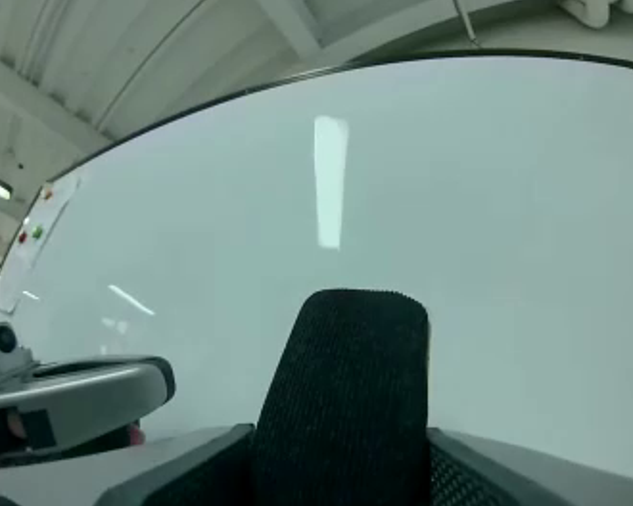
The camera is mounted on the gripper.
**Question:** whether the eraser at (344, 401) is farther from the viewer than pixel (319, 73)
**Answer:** no

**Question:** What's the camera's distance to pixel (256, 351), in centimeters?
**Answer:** Along the camera's viewing axis, pixel (256, 351) is 21.2 centimeters out.

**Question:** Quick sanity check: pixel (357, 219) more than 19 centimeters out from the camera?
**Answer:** yes

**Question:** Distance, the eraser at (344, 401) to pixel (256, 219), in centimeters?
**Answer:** As the crow flies, the eraser at (344, 401) to pixel (256, 219) is 21.4 centimeters.

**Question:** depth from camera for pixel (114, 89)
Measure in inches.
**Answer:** Pixel (114, 89) has a depth from the camera of 61.0 inches.

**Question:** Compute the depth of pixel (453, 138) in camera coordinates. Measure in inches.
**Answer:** Pixel (453, 138) lies at roughly 10.0 inches from the camera.

